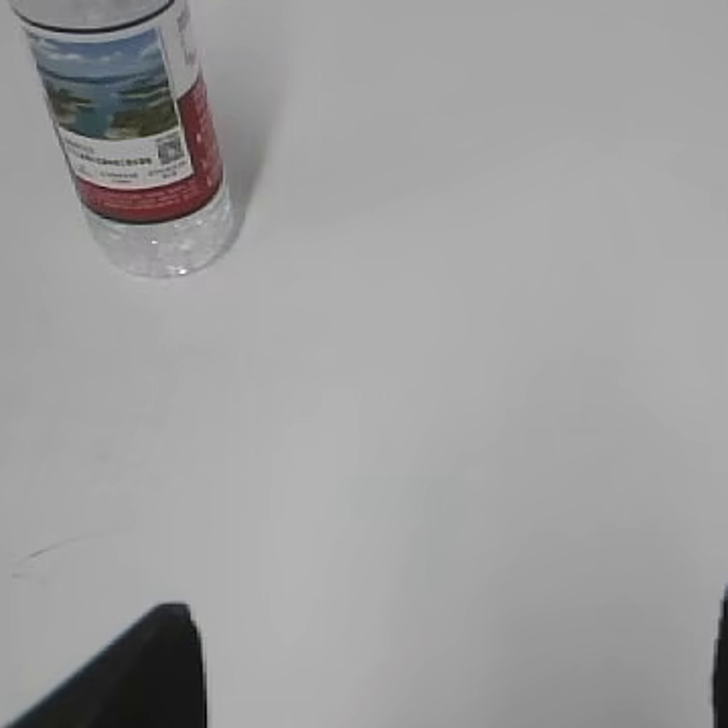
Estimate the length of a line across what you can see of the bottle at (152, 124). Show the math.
Actual span ≈ 5.9 cm
Edge pixels: (62, 144), (210, 113)
Span in the image = √((210 - 62)² + (144 - 113)²) = 151 px
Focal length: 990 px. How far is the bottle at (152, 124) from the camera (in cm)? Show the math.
Depth = focal length · actual span / span in the image = 990 · 5.9 / 151 = 38.7 cm
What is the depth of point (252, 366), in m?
0.427
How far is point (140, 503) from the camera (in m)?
0.385
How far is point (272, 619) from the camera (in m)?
0.359
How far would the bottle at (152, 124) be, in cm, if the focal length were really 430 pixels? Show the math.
Depth = focal length · actual span / span in the image = 430 · 5.9 / 151 = 16.8 cm
